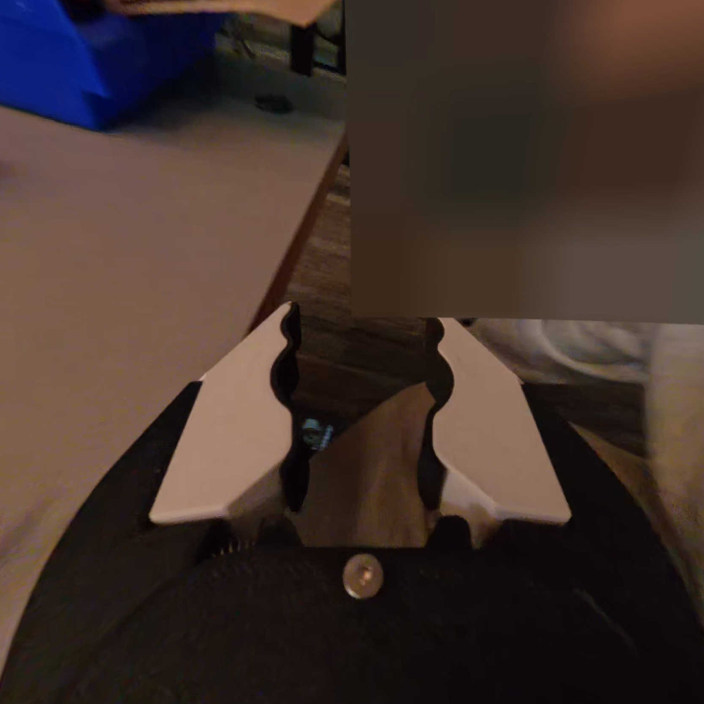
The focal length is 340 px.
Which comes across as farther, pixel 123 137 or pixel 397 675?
pixel 123 137

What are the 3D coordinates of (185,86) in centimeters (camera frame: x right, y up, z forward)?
(-13.1, 21.2, 27.5)

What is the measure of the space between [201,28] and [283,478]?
0.368m

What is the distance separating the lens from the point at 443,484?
7.1 cm

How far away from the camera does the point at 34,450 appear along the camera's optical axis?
0.393 feet

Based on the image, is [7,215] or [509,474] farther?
[7,215]

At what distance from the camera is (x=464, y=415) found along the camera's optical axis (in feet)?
0.267

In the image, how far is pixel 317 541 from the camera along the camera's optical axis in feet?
0.446

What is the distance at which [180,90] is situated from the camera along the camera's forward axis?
0.270 meters

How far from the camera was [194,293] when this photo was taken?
166mm

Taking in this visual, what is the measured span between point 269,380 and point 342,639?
0.199 feet

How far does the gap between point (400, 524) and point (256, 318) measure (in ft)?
0.369

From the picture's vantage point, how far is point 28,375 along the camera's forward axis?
133 millimetres

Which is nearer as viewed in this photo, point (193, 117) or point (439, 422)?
point (439, 422)

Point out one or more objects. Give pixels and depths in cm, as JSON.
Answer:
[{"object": "pale table", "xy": [116, 265], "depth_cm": 16.7}, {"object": "blue bin", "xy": [49, 57], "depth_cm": 18.5}]

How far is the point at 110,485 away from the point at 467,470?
0.070 metres

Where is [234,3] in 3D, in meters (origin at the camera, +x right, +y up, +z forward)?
(-0.066, 0.199, 0.195)

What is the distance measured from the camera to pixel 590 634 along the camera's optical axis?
4.4 cm
